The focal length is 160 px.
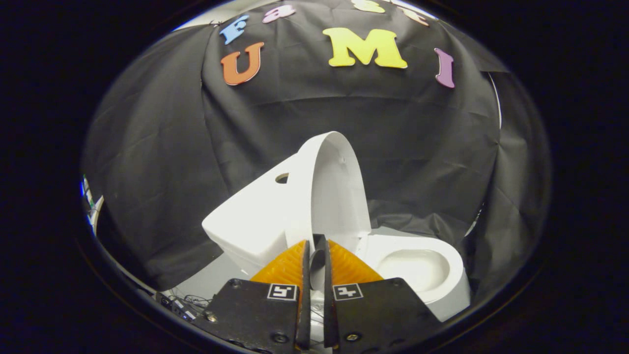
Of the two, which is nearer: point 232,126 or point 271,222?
point 271,222

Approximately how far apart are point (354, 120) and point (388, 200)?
674mm

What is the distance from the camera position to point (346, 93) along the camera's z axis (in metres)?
0.696

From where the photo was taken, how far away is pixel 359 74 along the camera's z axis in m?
0.608

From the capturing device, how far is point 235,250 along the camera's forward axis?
0.508ft

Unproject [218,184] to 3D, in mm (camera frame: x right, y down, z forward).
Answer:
(-774, 46, 1042)

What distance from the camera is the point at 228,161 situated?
1.038 m

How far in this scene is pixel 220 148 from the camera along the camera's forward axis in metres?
0.972

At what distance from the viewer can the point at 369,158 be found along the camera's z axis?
89.9 cm

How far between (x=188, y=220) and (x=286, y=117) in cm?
105.2

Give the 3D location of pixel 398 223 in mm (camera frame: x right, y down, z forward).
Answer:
(625, 397, 1086)

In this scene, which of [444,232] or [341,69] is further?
[444,232]

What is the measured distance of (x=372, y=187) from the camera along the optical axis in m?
1.014

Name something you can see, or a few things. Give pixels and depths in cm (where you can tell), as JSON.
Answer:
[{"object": "pale table", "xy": [211, 280]}, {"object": "bowl", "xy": [417, 268], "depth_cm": 41.6}, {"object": "white toilet", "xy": [275, 216]}, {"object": "toilet lid", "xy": [337, 187]}, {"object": "small dark gadget", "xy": [180, 306]}, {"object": "tank", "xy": [255, 211], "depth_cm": 20.3}]

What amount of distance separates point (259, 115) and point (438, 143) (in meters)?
1.115

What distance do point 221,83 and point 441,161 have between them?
1556mm

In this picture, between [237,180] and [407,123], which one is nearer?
[407,123]

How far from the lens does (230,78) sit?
700mm
